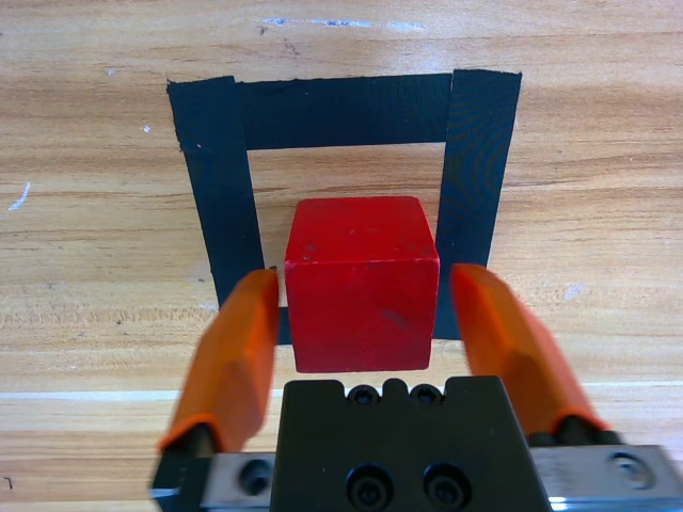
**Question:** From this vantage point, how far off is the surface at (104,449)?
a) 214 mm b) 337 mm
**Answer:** a

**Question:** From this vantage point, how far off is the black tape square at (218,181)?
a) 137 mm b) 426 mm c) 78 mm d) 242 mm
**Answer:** a

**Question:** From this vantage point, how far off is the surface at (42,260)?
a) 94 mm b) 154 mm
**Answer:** b

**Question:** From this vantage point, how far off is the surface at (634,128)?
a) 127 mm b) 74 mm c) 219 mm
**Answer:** a

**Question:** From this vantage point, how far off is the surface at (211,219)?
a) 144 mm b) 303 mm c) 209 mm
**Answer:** a

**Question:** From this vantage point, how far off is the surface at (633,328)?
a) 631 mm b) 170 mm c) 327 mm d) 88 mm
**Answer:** b

